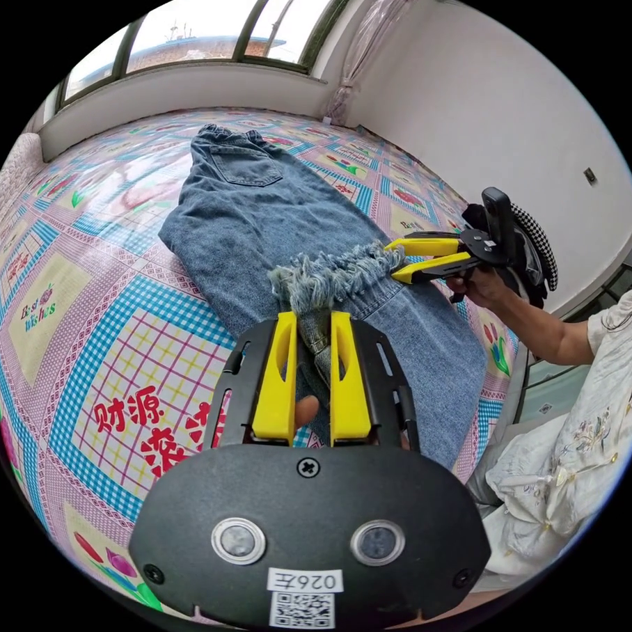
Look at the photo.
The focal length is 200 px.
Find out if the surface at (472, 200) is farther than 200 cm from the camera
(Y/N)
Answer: N
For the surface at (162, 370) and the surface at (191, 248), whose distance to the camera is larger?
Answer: the surface at (191, 248)
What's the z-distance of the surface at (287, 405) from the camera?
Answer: approximately 7.0 cm
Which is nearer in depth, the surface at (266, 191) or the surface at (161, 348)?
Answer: the surface at (161, 348)
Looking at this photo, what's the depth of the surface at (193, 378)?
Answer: approximately 14.3 cm
